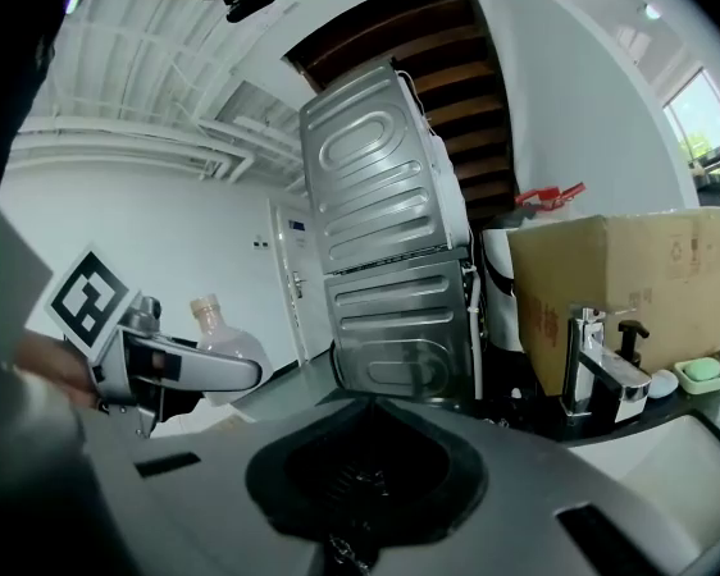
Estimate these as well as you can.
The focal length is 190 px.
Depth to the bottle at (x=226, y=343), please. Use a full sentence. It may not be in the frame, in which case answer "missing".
The bottle at (x=226, y=343) lies at roughly 154 mm from the camera.
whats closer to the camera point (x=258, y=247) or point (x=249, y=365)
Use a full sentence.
Looking at point (x=258, y=247) and point (x=249, y=365), the camera sits closer to point (x=249, y=365).
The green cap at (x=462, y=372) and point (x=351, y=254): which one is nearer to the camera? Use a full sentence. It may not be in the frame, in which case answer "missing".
missing
